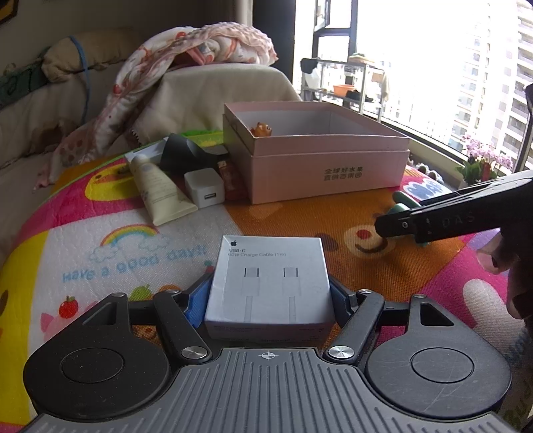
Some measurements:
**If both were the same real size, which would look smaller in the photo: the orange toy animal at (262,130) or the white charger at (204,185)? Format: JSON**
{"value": "the orange toy animal"}

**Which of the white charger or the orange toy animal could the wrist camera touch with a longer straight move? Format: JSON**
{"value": "the orange toy animal"}

